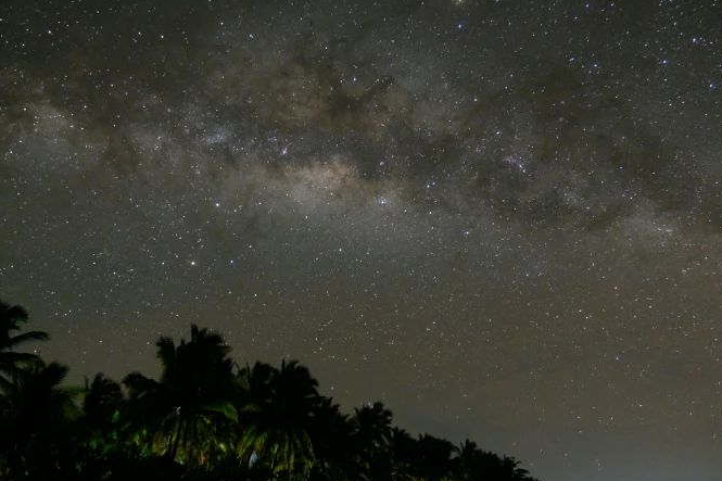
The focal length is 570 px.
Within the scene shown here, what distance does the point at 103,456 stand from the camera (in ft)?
56.9

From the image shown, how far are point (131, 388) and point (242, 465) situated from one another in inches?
354

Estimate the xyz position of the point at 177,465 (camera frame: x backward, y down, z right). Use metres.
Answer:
(-22.91, 9.09, -7.42)

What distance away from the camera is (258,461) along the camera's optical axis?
135 ft

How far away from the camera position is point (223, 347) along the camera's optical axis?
31.9 m

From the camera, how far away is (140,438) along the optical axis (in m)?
32.3

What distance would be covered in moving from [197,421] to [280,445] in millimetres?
6095

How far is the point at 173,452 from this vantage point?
96.2ft

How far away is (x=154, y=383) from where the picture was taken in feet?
100

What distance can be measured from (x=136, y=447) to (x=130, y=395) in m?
3.59

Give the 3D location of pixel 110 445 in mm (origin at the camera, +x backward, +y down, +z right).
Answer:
(-31314, 11312, -13823)

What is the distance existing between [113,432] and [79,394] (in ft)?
12.5

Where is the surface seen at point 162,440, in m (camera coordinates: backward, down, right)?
(-30.48, 10.74, -10.67)

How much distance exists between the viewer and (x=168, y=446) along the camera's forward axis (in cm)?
3006

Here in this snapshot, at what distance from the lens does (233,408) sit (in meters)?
30.6

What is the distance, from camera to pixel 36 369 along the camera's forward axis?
26.5 metres
